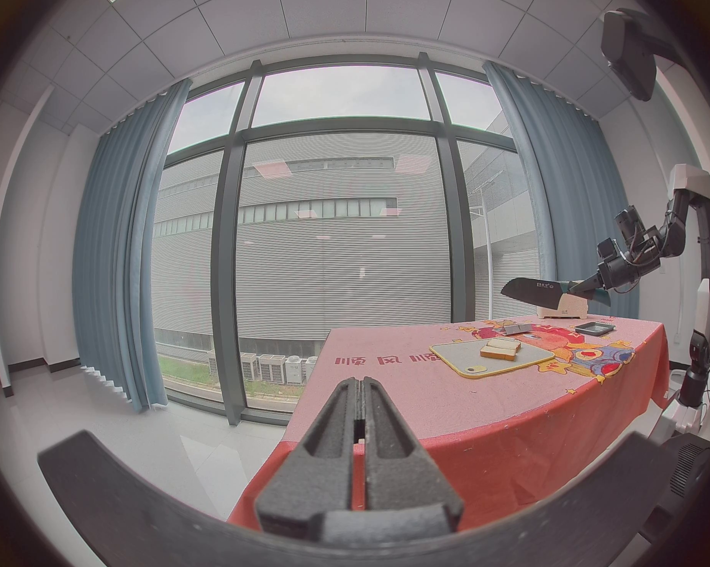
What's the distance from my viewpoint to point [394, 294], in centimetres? 119.9 cm
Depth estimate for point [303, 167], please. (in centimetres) 117.6 cm
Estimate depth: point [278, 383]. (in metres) 1.201 m
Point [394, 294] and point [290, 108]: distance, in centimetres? 156.4 cm
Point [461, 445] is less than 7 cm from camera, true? No
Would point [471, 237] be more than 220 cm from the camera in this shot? No
